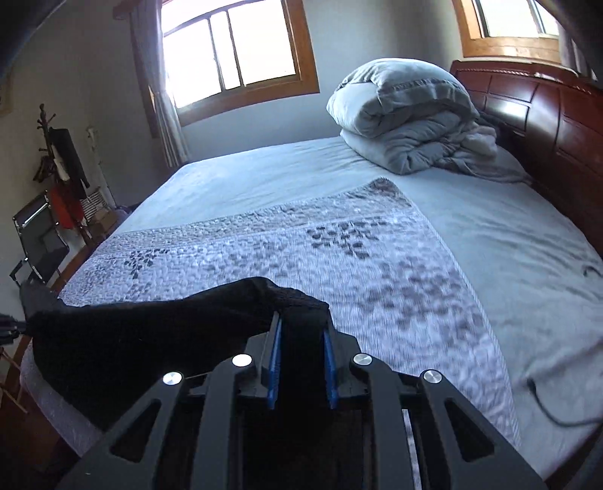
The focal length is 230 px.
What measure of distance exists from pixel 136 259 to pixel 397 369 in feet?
2.437

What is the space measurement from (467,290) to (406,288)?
11.2 centimetres

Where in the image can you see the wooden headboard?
(547, 109)

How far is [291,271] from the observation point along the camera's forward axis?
442mm

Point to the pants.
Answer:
[151,332]

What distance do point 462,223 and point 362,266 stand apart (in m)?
0.292

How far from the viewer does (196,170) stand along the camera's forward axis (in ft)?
4.233

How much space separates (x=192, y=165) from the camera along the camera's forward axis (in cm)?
141.7

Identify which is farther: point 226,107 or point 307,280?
point 226,107

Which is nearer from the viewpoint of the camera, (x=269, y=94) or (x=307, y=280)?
(x=307, y=280)

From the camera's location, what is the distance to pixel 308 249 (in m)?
0.491

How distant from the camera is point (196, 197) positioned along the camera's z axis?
939mm

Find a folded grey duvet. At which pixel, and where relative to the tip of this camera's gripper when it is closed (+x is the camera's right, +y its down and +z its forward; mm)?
(411,117), offset (428, -580, 580)

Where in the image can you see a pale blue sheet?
(509, 245)

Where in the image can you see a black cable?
[533,387]

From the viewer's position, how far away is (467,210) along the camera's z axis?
48.8 cm

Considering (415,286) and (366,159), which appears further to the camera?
(366,159)

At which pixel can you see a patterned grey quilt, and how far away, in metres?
(339,256), 0.450 metres

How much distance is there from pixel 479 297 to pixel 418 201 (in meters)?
0.349

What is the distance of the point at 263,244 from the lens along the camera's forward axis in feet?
1.788

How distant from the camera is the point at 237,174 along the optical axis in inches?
42.30

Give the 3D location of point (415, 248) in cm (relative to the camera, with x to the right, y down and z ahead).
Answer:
(22.4, -1.5, 41.8)

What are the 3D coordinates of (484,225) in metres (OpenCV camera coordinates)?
(0.443, -0.076, 0.430)
